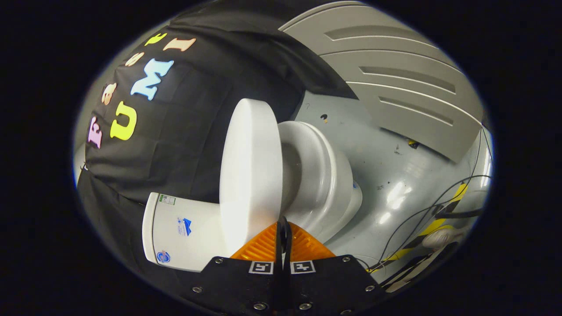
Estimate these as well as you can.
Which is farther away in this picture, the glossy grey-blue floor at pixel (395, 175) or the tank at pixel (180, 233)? The glossy grey-blue floor.
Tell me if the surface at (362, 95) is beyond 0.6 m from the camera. No
